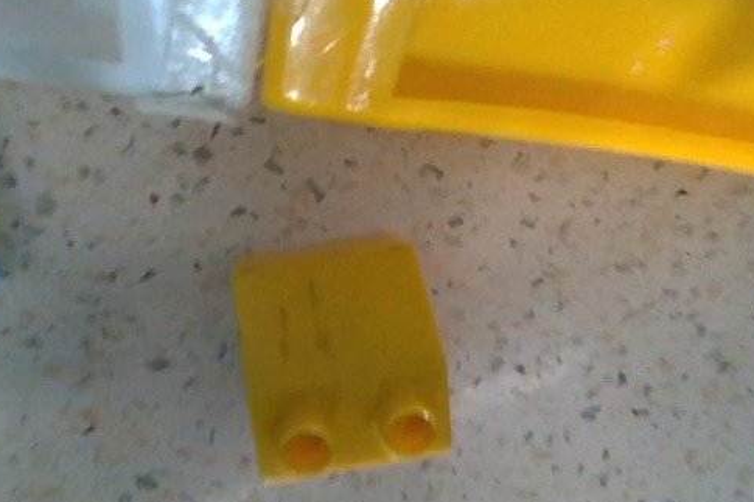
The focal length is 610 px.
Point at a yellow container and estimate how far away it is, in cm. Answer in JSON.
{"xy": [562, 59], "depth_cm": 7.0}
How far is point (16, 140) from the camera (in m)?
0.102
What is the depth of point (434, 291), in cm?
12.0
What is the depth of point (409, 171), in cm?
11.2
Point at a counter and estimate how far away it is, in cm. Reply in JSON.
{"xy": [575, 431], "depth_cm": 13.5}
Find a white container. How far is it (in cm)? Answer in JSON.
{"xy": [33, 28], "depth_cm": 6.7}
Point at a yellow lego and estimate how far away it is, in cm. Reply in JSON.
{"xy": [338, 356], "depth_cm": 9.4}
